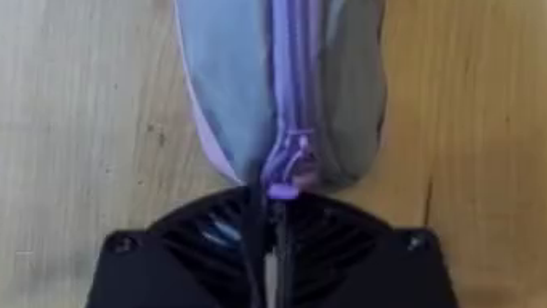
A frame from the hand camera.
> Q: distance between point <523, 158> and point <502, 281>?
(A) 5.9 centimetres (B) 10.7 centimetres (C) 3.3 centimetres
A
> Along the viewing direction, how far away is point <111, 8>?
(A) 13.0 centimetres (B) 26.6 centimetres (C) 6.4 centimetres
B
> Say the depth of point <459, 113>.
(A) 27.9 centimetres (B) 9.5 centimetres (C) 16.3 centimetres
A
> Checking: how far is point <523, 158> from my camera right now?
(A) 11.1 centimetres (B) 28.0 centimetres (C) 44.6 centimetres (D) 17.7 centimetres
B
> From where this photo was taken, how far away is point <141, 183>?
(A) 14.5 centimetres (B) 4.4 centimetres (C) 8.0 centimetres (D) 26.2 centimetres
D
